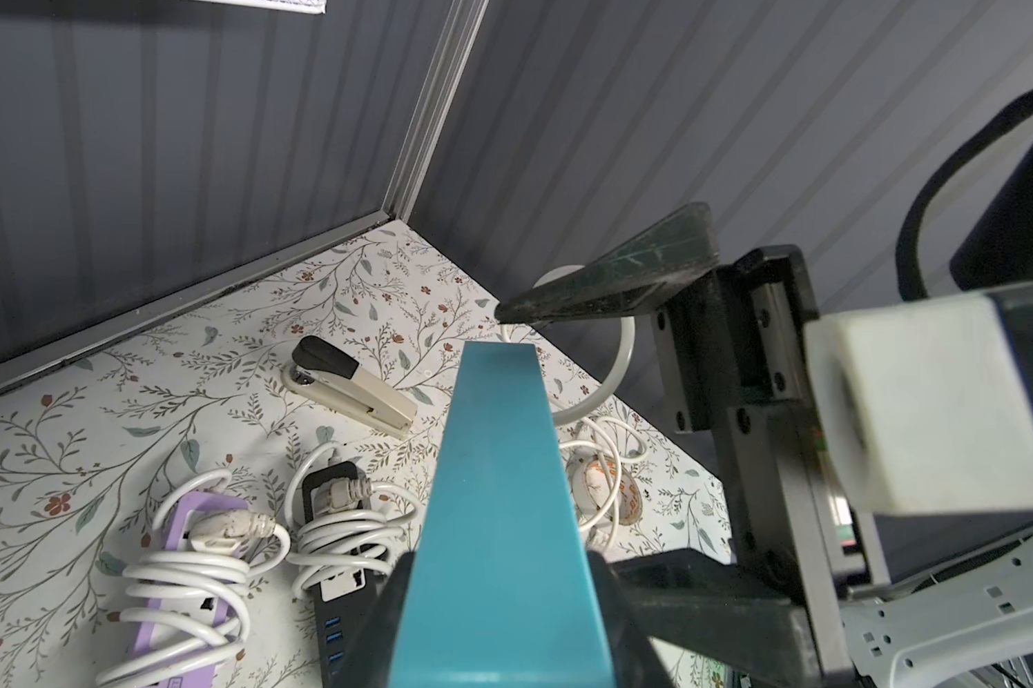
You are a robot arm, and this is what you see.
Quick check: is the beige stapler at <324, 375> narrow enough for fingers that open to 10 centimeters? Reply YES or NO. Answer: YES
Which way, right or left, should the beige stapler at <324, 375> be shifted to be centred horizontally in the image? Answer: right
